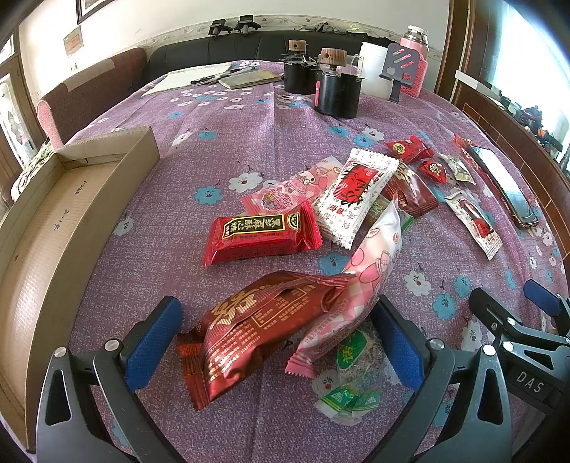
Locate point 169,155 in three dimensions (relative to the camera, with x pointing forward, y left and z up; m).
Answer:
(0.198, 0.108, 0.081)

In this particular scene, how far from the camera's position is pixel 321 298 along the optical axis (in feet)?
0.252

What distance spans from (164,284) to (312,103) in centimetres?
27.9

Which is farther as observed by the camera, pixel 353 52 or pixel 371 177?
pixel 353 52

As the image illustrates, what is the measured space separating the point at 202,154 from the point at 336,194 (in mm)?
134

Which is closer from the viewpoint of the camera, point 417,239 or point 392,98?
point 417,239

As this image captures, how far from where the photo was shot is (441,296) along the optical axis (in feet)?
0.364

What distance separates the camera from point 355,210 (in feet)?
0.417

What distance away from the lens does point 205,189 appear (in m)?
0.166

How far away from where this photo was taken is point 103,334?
95 mm

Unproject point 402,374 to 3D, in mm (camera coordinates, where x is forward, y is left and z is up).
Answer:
(65, -53, -58)

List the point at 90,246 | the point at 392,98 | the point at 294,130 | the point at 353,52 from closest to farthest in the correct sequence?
the point at 90,246 < the point at 294,130 < the point at 392,98 < the point at 353,52

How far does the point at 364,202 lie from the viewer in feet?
0.414

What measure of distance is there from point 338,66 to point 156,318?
0.307 m

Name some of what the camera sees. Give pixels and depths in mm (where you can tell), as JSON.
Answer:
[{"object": "green sachet", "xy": [353, 360], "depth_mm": 93}, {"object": "pink cartoon packet", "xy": [360, 292], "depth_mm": 80}, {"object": "dark red snack packet", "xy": [264, 328], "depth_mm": 74}, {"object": "bright red packet", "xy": [260, 235], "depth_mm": 123}, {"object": "white-and-red packet", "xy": [353, 192], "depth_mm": 131}, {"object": "open cardboard box", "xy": [46, 249]}]

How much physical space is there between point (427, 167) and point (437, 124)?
0.176 metres

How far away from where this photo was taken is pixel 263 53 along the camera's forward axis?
1018mm

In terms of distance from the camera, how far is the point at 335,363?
0.308 feet
